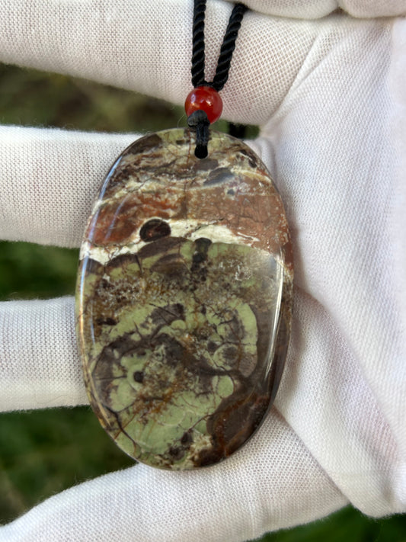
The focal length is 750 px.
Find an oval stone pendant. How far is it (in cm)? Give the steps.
Location: (183, 298)
Endpoints: (177, 467), (193, 133)
Apparent span = √((193 - 177)² + (467 - 133)²) = 334 px
True span ≈ 5.8 cm
Depth = focal length × true span / apparent span = 750 × 5.8 / 334 = 13.0 cm
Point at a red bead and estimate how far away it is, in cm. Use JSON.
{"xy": [204, 102], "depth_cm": 13.6}
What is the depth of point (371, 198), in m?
0.13
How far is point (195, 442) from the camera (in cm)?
13.0
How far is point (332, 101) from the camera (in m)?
0.14
